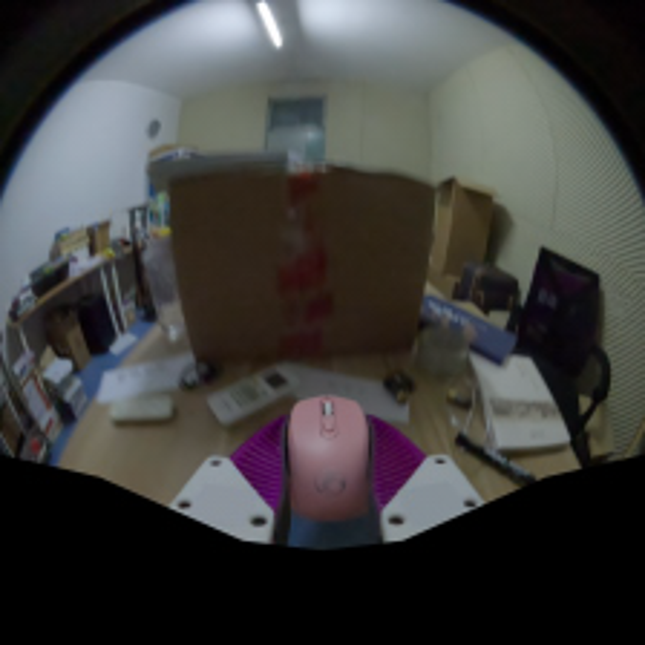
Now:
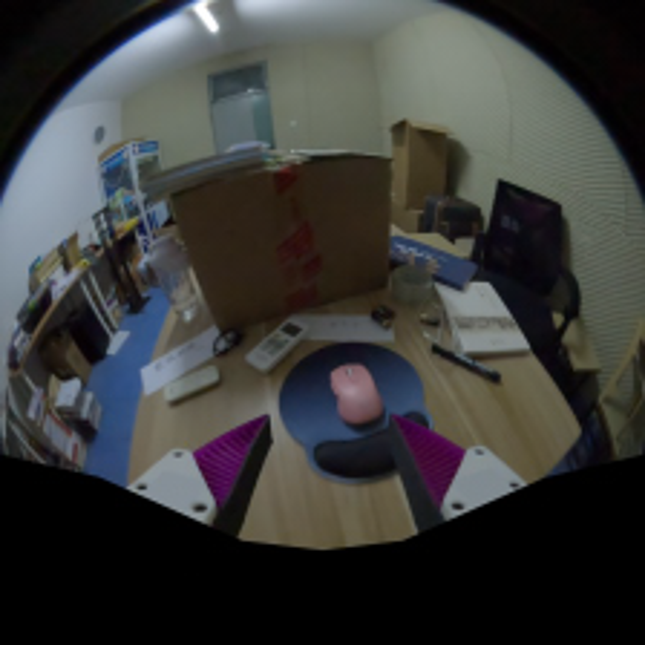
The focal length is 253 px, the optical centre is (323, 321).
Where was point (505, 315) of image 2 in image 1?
[547, 400]
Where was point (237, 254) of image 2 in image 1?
[228, 270]
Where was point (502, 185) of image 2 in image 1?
[544, 254]
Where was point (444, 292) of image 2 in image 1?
[480, 365]
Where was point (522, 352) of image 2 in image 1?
[561, 447]
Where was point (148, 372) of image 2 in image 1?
[110, 379]
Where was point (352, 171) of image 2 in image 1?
[388, 191]
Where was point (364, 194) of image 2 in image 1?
[399, 224]
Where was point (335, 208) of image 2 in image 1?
[360, 235]
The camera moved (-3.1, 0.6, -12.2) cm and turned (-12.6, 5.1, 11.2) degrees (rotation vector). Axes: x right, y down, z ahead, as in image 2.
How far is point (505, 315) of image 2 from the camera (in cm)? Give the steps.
Same point in image 1: (547, 400)
Lens distortion: too large to triangulate
Depth by eye ~ 46.7 cm
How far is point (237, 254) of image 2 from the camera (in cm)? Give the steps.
Same point in image 1: (228, 270)
Lens distortion: small
Without the rotation = (228, 270) rotated by (12.6, -5.1, -11.2) degrees = (179, 230)
Disparity in x = 179 - 237 = -58 px
Pixels from centre = 179 - 323 = -144 px
Depth = (focal length * move right - pixels from centre * move ahead) / disparity = (253 * (-3.1) - (-144) * (-12.2)) / (-58) = (-784.3 - 1756.8) / (-58) = -2541.1 / (-58) = 43.8 cm
